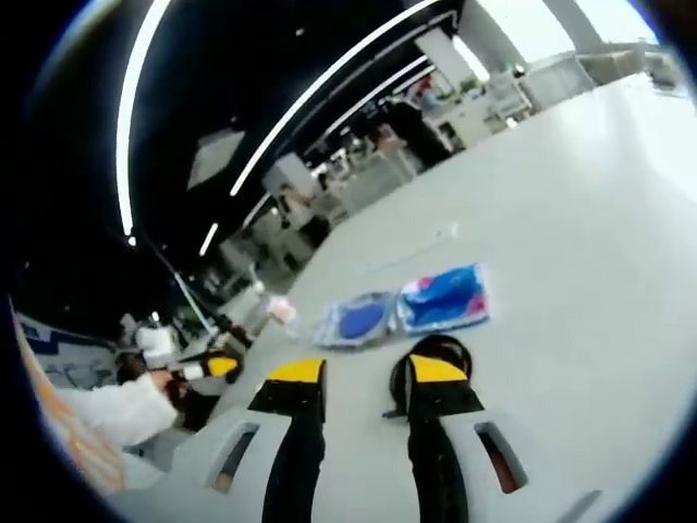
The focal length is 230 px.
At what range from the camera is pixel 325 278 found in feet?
2.528

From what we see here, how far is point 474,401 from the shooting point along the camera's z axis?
0.209 ft

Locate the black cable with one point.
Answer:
(433, 347)

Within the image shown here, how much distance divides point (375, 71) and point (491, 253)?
5748mm

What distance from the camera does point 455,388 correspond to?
0.074 meters

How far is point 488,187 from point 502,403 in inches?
19.06

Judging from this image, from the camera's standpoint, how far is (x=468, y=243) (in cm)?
39.2

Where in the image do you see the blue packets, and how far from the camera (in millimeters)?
(441,296), 306 millimeters

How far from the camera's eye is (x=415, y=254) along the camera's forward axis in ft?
1.633

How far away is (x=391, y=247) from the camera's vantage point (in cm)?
60.8

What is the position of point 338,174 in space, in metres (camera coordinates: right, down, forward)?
(-0.393, -1.349, 3.729)

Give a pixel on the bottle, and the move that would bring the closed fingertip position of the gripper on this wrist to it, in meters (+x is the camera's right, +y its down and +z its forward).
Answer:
(285, 313), offset (-0.188, 0.082, 0.380)

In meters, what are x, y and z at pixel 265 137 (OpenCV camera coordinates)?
(-1.874, -2.276, 3.803)

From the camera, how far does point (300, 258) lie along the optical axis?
15.393 ft

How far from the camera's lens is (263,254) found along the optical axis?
4.770 metres

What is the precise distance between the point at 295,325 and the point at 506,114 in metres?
3.258

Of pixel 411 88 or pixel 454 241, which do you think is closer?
pixel 454 241

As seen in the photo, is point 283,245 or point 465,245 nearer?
point 465,245

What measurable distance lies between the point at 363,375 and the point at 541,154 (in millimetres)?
642

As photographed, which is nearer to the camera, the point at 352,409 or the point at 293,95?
the point at 352,409
